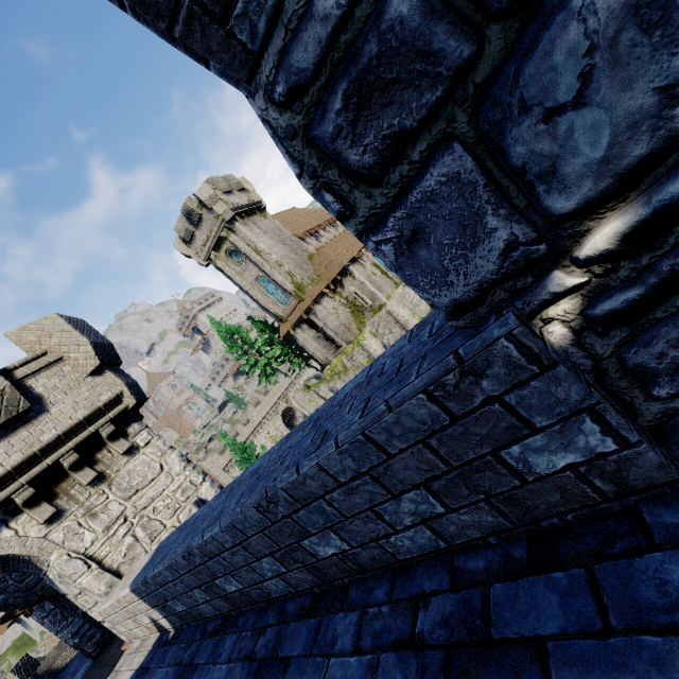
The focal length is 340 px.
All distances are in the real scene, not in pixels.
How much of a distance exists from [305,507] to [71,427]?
865 cm

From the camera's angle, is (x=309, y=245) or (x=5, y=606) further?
(x=309, y=245)

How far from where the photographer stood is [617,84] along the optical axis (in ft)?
3.42

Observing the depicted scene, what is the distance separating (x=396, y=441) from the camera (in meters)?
1.82

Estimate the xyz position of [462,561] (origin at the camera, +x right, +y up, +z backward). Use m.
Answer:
(0.73, -1.33, -2.03)

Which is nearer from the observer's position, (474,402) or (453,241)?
(453,241)

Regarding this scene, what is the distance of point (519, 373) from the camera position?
1404 millimetres

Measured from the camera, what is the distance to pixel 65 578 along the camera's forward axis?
734cm

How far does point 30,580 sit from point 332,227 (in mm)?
40822

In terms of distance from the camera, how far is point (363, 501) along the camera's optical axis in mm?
2170

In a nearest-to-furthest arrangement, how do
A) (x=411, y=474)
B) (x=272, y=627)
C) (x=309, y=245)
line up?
(x=411, y=474) → (x=272, y=627) → (x=309, y=245)

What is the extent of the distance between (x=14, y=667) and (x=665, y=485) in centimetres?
2787

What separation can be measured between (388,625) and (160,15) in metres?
3.31

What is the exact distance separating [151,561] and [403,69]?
6849mm

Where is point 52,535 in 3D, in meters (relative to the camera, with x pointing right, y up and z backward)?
(-6.24, -4.26, -7.39)

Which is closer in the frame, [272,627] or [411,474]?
[411,474]

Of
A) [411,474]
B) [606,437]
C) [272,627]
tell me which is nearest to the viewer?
[606,437]

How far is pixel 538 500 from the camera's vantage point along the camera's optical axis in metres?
1.69

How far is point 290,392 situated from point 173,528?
2159 inches

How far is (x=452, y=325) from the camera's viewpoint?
1.69 m

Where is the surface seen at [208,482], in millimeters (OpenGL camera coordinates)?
(-3832, -4174, -9930)

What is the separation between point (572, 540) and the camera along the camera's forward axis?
1.63 metres

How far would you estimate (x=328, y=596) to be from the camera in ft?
9.39
